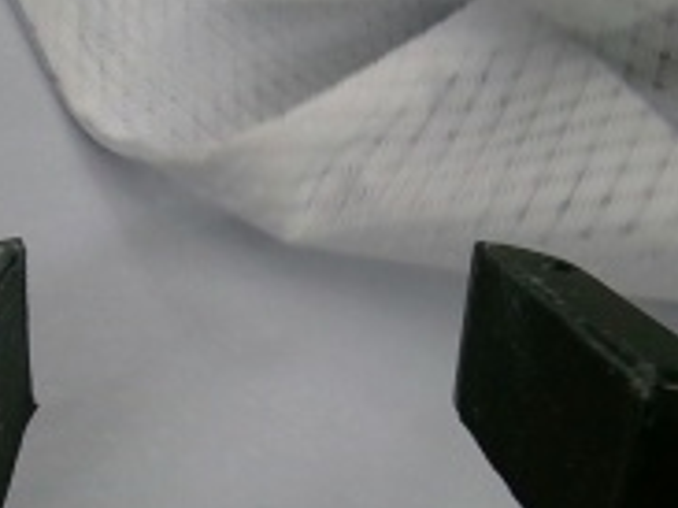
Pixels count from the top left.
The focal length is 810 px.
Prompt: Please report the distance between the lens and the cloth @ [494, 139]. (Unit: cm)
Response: 18.1cm

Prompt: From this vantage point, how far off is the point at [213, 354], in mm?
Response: 158mm

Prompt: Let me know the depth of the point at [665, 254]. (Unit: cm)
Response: 18.4cm

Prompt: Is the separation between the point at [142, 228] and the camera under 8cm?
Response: no

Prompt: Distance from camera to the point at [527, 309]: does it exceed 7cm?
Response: yes

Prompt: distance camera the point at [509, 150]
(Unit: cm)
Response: 18.1cm

